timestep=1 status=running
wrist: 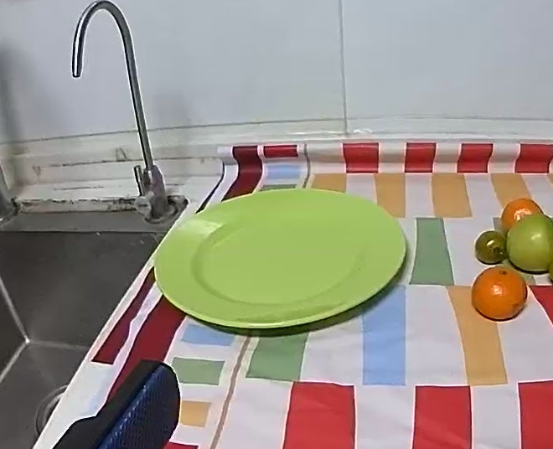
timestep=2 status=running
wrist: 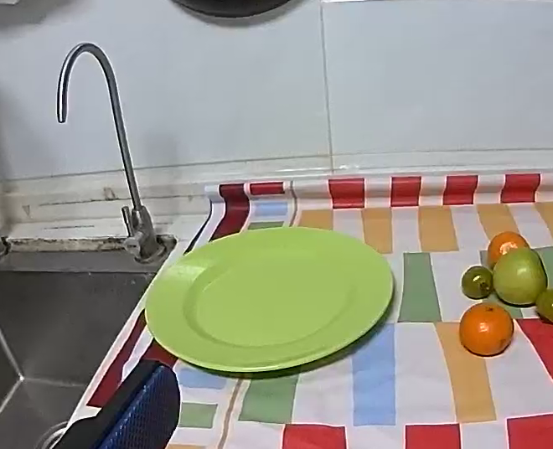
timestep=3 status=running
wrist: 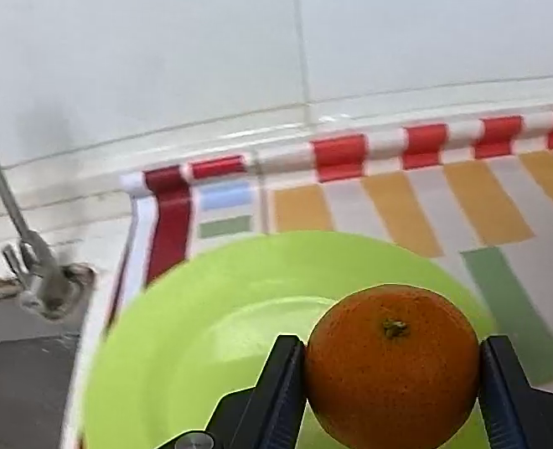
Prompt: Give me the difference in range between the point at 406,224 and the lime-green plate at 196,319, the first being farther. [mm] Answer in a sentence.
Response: The depth gap between the lime-green plate at 196,319 and the farther point at 406,224 is 55mm.

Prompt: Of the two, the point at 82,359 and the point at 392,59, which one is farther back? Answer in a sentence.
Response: Comparing the point at 82,359 with the point at 392,59, the object at greater depth is the point at 392,59.

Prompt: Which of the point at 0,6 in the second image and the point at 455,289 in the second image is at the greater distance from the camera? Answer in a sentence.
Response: Comparing the point at 455,289 in the second image and the point at 0,6 in the second image, the more distant object is the point at 0,6 in the second image.

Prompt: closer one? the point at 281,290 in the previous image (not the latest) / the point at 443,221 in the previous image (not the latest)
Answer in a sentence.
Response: Depth-wise, of the point at 281,290 in the previous image (not the latest) and the point at 443,221 in the previous image (not the latest), the nearer is the point at 281,290 in the previous image (not the latest).

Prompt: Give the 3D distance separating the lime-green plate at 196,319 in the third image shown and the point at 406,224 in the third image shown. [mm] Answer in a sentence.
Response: The segment joining the lime-green plate at 196,319 in the third image shown and the point at 406,224 in the third image shown has a length of 161mm.

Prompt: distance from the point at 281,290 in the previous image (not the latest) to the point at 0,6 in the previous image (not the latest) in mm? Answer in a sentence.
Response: The Euclidean distance from the point at 281,290 in the previous image (not the latest) to the point at 0,6 in the previous image (not the latest) measures 557mm.

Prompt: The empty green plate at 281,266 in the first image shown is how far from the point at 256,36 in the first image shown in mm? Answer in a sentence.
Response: The vector from the point at 256,36 in the first image shown to the empty green plate at 281,266 in the first image shown has a length of 289mm.

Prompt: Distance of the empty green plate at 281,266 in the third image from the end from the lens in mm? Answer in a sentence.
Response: The distance between the lens and the empty green plate at 281,266 in the third image from the end is 452mm.

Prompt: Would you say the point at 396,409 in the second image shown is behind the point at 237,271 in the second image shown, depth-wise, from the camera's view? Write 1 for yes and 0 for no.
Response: 0

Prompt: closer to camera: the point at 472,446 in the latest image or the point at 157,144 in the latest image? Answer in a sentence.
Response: Of the point at 472,446 in the latest image and the point at 157,144 in the latest image, the shallower in depth is the point at 472,446 in the latest image.

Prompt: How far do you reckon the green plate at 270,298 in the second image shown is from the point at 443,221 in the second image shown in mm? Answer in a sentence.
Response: From the green plate at 270,298 in the second image shown to the point at 443,221 in the second image shown it is 228mm.

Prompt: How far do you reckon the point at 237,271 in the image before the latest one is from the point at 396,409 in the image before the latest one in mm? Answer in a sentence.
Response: The estimated distance from the point at 396,409 in the image before the latest one to the point at 237,271 in the image before the latest one is 229mm.

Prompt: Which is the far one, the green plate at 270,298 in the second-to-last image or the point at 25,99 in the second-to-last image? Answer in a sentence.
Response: Of the two, the green plate at 270,298 in the second-to-last image and the point at 25,99 in the second-to-last image, the farther is the point at 25,99 in the second-to-last image.

